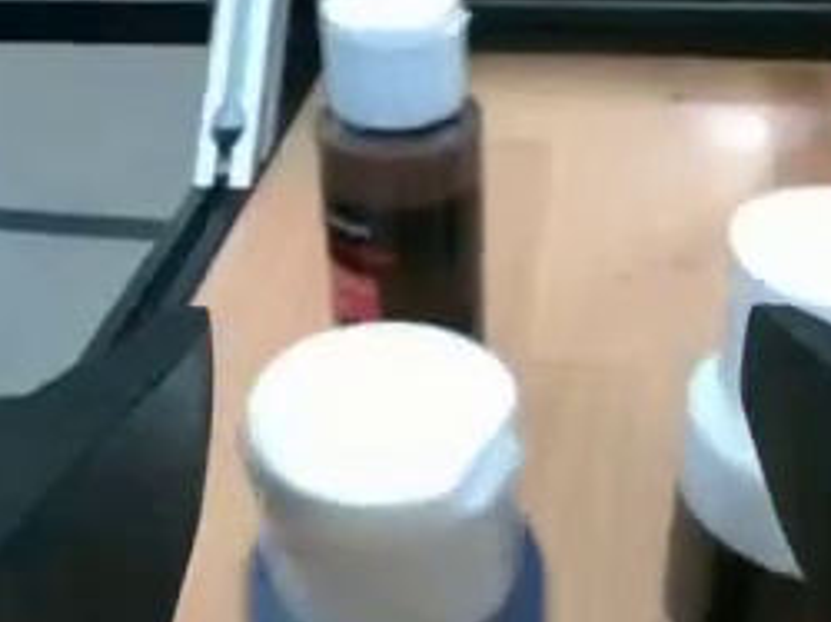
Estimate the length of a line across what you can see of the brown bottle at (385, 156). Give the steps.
Actual size ≈ 3.1 cm
Endpoints: (320, 159), (479, 154)
Apparent size = √((479 − 320)² + (159 − 154)²) = 159 px
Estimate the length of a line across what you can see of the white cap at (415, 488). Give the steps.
Actual size ≈ 2.4 cm
Endpoints: (262, 495), (514, 485)
Apparent size = √((514 − 262)² + (495 − 485)²) = 252 px
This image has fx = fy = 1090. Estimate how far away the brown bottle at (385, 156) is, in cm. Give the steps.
Distance = focal length × actual size / apparent size = 1090 × 3.1 / 159 = 21.3 cm
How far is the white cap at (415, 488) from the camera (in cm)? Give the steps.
Distance = focal length × actual size / apparent size = 1090 × 2.4 / 252 = 10.4 cm
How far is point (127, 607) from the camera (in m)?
0.082
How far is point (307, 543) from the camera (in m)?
0.100
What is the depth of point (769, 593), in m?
0.132
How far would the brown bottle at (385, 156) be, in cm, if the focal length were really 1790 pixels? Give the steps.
Distance = focal length × actual size / apparent size = 1790 × 3.1 / 159 = 34.9 cm
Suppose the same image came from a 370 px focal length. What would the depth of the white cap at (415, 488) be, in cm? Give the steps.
Distance = focal length × actual size / apparent size = 370 × 2.4 / 252 = 3.5 cm
